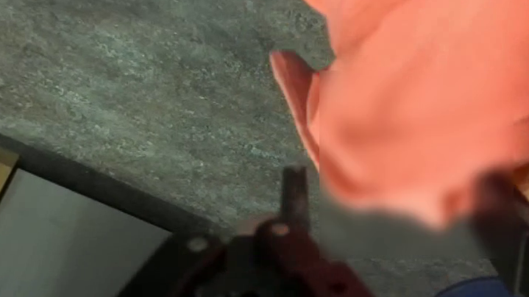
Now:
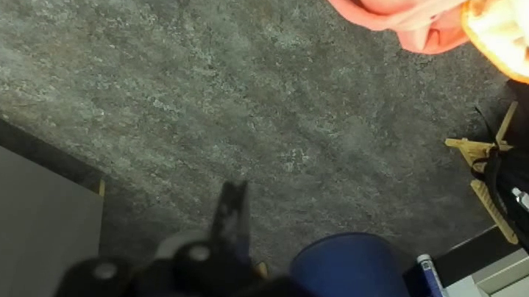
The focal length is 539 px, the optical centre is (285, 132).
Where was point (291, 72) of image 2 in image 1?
hidden
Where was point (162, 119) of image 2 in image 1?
[263, 166]
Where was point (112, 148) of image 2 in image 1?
[216, 197]
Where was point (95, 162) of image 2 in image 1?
[201, 212]
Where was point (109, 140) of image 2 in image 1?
[212, 189]
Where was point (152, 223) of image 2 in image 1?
hidden
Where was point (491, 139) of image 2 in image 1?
out of view
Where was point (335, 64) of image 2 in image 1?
hidden
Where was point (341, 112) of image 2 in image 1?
hidden
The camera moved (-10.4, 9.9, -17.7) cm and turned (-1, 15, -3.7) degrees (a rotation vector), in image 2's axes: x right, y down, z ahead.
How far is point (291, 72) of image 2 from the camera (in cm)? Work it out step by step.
Match in image 1: hidden, so can't triangulate
Depth ≈ 173.8 cm
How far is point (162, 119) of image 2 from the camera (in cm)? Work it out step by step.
Match in image 1: (263, 166)
Lens distortion: small
Without the rotation = (263, 166) rotated by (1, -15, 3.7) degrees = (115, 152)
Shift in x = 115 - 162 = -47 px
Pixels from centre = 115 - 285 = -170 px
Depth = (focal length · move right - pixels from centre · move ahead) / shift = (539 · (-10.4) - (-170) · (-17.7)) / (-47) = (-5605.6 - 3009) / (-47) = -8614.6 / (-47) = 183.3 cm
